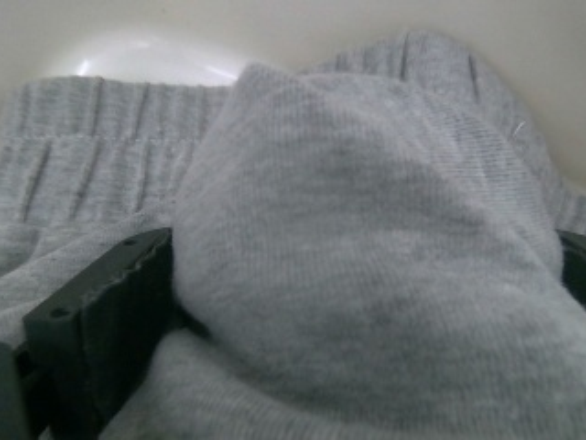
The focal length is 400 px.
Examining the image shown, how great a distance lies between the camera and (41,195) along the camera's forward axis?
0.103 m

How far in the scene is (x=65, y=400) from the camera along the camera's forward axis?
0.063 m

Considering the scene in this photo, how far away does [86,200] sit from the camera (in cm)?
10.3

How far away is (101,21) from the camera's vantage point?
14.0 centimetres

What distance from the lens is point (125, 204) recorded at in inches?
4.04

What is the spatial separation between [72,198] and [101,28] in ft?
0.239

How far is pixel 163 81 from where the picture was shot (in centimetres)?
12.8

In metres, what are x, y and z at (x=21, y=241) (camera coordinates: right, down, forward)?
(-0.066, 0.005, 0.100)

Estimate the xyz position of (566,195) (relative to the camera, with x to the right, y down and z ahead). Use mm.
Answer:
(72, -7, 100)

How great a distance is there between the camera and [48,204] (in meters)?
0.103

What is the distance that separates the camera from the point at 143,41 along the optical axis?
0.141 meters

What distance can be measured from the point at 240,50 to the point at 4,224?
3.45 inches

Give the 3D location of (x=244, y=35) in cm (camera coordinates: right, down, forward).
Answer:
(-1.7, -6.4, 13.9)

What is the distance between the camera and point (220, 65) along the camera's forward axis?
0.451 ft
